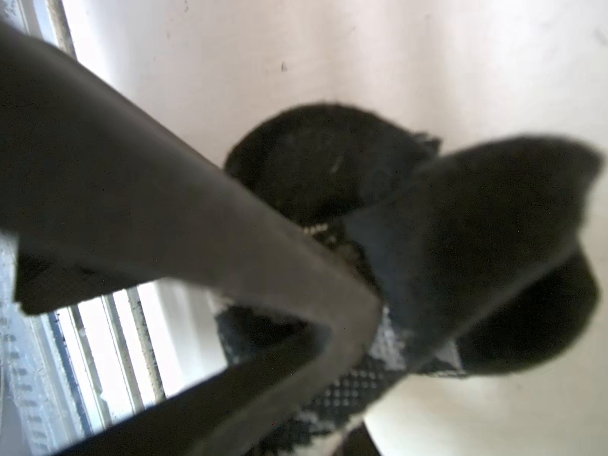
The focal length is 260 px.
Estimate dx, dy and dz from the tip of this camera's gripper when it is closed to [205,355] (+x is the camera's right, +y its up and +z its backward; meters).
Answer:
(-0.045, -0.011, -0.032)

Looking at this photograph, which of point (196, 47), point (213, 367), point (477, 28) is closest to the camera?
point (477, 28)

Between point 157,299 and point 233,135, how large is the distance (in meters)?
0.088

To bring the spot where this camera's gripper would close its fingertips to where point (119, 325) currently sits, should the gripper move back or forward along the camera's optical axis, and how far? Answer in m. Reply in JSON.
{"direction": "forward", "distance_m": 0.045}

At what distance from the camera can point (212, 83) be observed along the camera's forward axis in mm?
102

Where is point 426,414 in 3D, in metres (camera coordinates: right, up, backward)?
(0.048, -0.069, -0.104)

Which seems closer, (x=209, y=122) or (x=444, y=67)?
(x=444, y=67)

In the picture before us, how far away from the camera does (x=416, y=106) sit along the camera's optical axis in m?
0.085

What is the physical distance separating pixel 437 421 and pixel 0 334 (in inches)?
10.15

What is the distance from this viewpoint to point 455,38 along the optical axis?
0.079 m

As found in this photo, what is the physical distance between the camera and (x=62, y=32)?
0.116 meters

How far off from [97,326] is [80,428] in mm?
73

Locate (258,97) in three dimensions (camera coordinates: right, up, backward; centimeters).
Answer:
(-1.8, 4.8, -9.8)

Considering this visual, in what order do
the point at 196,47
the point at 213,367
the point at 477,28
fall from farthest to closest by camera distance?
the point at 213,367 → the point at 196,47 → the point at 477,28

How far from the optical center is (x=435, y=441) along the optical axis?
10.5 cm

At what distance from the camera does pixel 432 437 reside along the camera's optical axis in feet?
0.345

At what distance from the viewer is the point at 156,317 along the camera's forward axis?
13.1cm

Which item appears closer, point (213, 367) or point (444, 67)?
point (444, 67)

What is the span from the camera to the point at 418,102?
84 millimetres

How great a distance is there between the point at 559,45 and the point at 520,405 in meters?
0.109

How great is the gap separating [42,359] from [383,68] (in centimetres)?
24.0

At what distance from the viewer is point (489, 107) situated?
0.080 m

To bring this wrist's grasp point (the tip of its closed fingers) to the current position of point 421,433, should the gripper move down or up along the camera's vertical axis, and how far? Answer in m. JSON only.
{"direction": "down", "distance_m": 0.029}

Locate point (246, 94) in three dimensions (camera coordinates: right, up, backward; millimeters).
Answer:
(-23, 49, -99)

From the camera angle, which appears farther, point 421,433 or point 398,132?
point 421,433

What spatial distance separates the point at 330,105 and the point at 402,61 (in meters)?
0.026

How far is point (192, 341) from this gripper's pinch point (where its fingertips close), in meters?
0.061
